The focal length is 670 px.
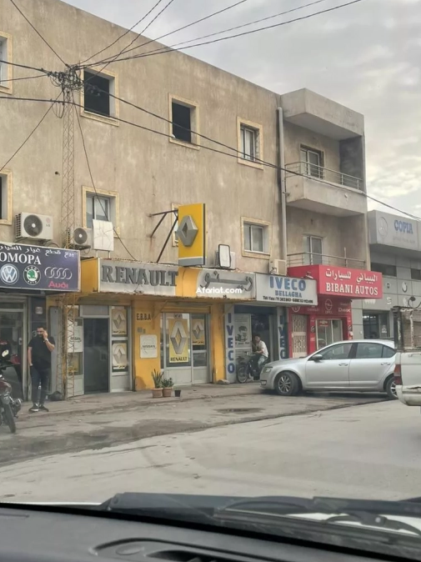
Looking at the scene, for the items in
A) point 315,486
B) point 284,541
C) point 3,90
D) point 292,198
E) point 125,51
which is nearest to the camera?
point 284,541

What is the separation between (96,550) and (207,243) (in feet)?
59.1

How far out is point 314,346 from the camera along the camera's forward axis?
81.3 feet

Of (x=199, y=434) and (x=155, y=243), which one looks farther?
(x=155, y=243)

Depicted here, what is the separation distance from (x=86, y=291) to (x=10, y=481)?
9661 millimetres

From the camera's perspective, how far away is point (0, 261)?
13.8 meters

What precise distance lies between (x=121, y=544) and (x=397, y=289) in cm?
2864

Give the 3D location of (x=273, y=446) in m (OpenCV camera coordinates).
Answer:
(0.76, 2.02, 8.21)

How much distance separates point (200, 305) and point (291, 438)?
11785 mm

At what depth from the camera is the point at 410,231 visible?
2950 cm

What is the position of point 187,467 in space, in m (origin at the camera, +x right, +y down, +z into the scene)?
(-0.24, 1.96, 7.05)

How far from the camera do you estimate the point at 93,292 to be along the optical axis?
51.8ft

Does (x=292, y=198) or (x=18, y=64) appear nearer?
(x=18, y=64)

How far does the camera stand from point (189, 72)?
20.4 meters

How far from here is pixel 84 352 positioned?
1743cm

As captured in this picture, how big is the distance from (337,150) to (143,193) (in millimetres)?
11131

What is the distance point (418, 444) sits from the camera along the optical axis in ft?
26.1

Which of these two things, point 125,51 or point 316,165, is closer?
point 125,51

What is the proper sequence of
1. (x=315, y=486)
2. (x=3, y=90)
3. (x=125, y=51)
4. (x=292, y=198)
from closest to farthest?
(x=315, y=486) < (x=3, y=90) < (x=125, y=51) < (x=292, y=198)

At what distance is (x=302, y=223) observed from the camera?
24739mm

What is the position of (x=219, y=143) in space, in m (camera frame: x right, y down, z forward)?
(0.29, -4.35, 21.28)

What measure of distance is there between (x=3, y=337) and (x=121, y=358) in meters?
3.67

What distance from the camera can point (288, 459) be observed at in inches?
273
